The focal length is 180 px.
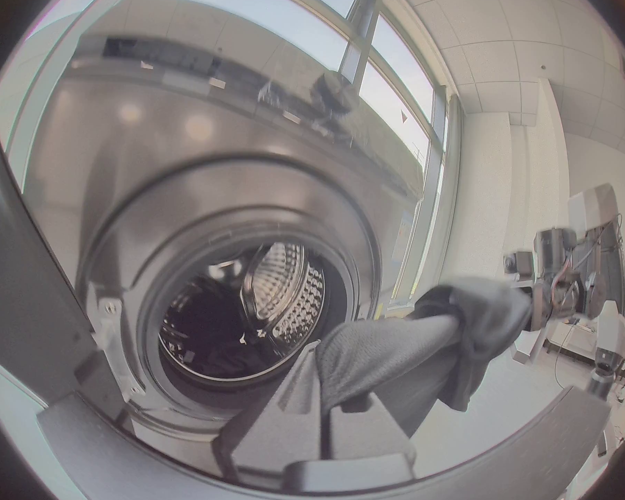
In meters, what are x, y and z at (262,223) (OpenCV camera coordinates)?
(-0.052, -0.027, 0.183)

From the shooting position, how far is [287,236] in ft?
0.658

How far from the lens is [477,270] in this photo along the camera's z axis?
1.646 metres

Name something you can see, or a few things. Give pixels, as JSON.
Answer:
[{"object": "drum", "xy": [286, 291]}]

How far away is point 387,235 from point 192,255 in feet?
0.993

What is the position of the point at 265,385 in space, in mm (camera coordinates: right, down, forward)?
(-93, 261, 293)

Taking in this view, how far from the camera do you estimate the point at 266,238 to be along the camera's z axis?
0.185 meters

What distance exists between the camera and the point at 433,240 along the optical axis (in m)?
1.818

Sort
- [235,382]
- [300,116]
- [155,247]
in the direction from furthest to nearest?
[235,382] → [300,116] → [155,247]

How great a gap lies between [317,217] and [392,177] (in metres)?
0.159

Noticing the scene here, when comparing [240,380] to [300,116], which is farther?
[240,380]

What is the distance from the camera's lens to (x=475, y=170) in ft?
5.363

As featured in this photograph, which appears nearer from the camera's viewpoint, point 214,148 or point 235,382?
point 214,148

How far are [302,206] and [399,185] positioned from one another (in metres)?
0.200

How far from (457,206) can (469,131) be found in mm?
1145

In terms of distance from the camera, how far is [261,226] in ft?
0.597

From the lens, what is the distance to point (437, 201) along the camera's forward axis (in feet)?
5.878

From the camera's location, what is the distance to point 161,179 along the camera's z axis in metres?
0.115
